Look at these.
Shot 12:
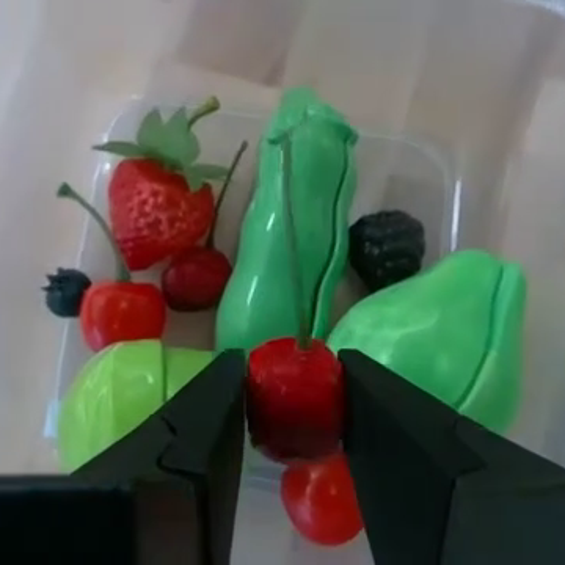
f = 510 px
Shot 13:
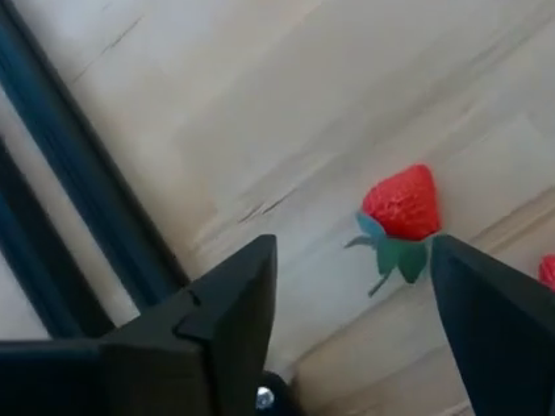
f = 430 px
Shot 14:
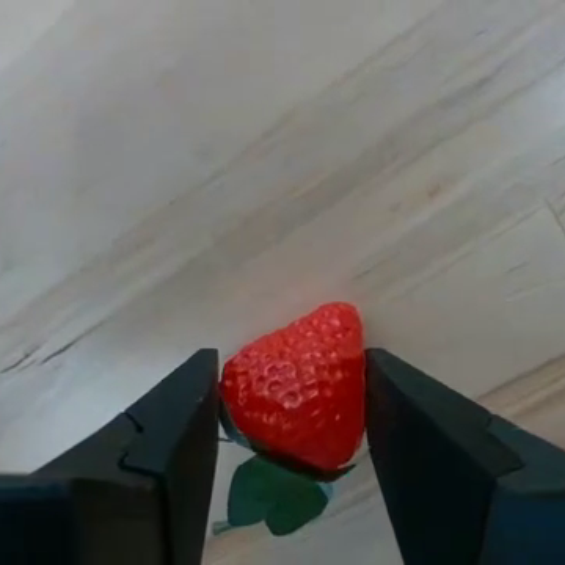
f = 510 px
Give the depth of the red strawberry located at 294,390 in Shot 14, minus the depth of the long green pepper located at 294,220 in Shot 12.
-44mm

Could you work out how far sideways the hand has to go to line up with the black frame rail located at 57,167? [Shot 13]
left by 146mm

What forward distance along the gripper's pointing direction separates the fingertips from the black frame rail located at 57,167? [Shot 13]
107mm

